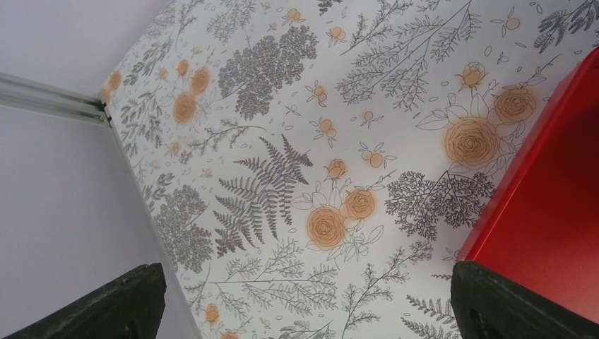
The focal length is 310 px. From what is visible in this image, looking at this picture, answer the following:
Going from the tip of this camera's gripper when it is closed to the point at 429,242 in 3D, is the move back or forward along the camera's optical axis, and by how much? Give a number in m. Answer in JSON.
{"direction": "forward", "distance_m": 0.159}

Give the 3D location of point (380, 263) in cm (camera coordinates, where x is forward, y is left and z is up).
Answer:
(27.0, -7.1, -8.4)

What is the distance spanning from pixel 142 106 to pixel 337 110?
0.291m

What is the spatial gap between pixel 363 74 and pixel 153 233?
0.354 m

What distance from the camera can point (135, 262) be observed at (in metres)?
0.399

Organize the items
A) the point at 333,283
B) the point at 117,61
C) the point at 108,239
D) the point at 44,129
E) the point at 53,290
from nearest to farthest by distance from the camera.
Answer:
the point at 333,283 < the point at 53,290 < the point at 108,239 < the point at 44,129 < the point at 117,61

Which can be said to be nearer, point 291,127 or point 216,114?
point 291,127

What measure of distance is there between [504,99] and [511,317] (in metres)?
0.223

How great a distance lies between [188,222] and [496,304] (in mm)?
353

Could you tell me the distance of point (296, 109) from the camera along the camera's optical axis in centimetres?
31.8

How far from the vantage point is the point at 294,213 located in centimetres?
31.1

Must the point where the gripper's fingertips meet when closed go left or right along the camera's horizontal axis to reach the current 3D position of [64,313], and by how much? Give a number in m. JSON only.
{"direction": "left", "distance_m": 0.051}

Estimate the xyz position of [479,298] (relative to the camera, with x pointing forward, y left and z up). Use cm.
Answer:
(7.9, -4.6, -3.4)

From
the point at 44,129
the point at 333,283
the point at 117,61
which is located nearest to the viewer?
the point at 333,283

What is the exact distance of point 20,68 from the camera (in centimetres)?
40.7

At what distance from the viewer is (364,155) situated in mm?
283

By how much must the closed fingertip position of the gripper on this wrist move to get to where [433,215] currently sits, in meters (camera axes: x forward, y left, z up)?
(0.159, -0.109, -0.005)

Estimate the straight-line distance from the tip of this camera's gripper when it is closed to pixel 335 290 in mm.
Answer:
210

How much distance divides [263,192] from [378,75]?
0.540ft

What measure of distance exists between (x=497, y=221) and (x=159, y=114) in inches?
15.62

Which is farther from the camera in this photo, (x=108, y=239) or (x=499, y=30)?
(x=108, y=239)

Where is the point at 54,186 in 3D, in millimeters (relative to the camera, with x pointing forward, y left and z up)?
(379, 309, -23)

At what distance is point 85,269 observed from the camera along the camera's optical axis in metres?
0.348

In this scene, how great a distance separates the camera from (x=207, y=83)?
0.376 metres

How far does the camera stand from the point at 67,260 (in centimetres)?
33.8

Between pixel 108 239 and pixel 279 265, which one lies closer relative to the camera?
pixel 279 265

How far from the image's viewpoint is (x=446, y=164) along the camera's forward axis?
0.253 meters
